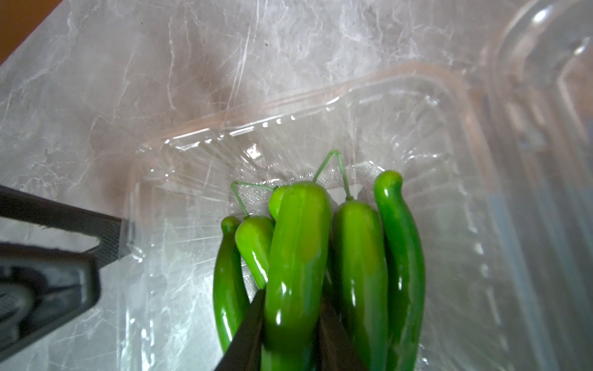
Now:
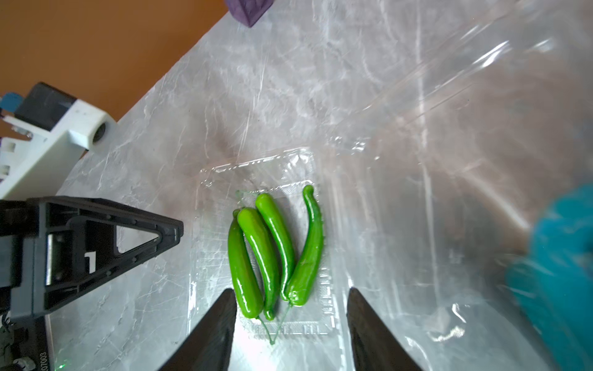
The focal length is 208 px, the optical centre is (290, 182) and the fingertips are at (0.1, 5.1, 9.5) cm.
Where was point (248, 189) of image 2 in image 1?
[246, 178]
